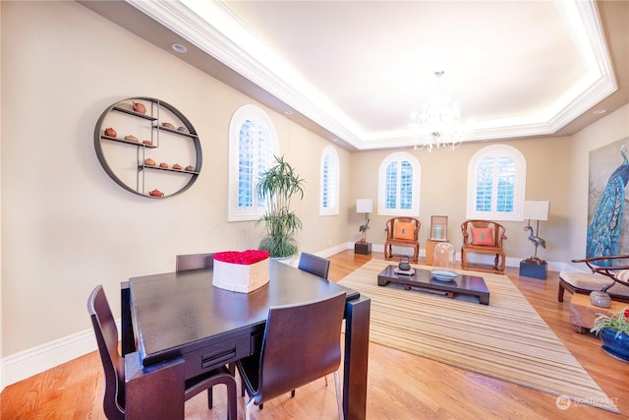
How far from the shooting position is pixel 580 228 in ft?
14.4

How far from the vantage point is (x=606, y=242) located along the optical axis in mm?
3527

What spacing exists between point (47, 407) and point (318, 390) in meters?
1.67

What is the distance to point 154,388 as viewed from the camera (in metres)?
0.77

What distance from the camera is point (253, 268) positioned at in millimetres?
1368

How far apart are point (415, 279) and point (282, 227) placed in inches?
78.8

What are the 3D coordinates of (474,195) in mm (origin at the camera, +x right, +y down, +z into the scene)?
(3597, -332, 5668)

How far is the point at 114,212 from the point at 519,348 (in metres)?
3.77

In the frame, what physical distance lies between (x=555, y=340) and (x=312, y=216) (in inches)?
151

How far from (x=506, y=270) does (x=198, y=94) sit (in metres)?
6.09

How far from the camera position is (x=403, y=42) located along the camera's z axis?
2777mm

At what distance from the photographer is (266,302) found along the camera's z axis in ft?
4.02

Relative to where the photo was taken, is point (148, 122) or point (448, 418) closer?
point (448, 418)

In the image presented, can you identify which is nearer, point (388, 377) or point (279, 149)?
point (388, 377)

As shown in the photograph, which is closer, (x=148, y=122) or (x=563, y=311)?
(x=148, y=122)

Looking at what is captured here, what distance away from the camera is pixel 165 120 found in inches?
101

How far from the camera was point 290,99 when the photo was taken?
3652mm

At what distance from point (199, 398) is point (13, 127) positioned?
2190mm

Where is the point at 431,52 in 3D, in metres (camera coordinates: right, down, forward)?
(1.37, -1.84, 2.94)

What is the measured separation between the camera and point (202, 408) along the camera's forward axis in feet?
5.15

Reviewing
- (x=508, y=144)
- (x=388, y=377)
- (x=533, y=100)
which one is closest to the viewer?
(x=388, y=377)

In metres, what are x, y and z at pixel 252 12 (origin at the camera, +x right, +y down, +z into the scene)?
(-0.60, -1.91, 2.43)

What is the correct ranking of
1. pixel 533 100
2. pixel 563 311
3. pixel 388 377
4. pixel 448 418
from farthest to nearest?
pixel 533 100, pixel 563 311, pixel 388 377, pixel 448 418
